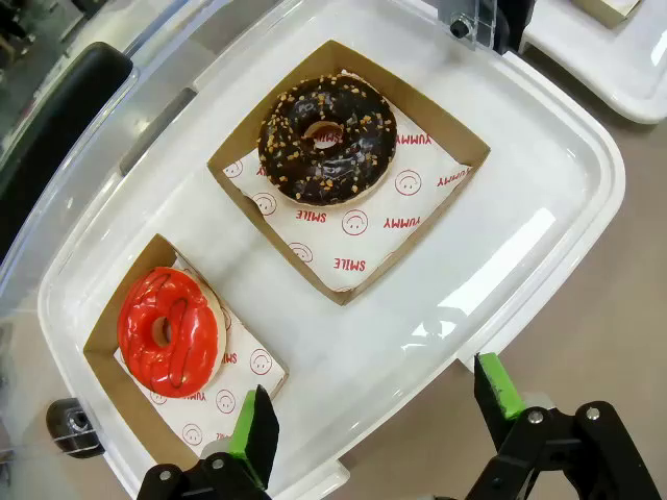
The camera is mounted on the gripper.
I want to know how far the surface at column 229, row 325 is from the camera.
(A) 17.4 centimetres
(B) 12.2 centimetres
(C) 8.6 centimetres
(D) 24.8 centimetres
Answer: D
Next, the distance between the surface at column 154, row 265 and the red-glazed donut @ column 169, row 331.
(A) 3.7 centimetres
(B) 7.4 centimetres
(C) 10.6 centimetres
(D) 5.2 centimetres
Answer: D
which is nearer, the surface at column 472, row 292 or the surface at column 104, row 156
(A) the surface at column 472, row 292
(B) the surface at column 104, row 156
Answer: A
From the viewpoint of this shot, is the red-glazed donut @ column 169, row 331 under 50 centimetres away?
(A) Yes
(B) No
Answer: A
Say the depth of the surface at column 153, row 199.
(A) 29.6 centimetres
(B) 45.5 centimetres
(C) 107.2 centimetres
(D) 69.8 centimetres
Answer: A
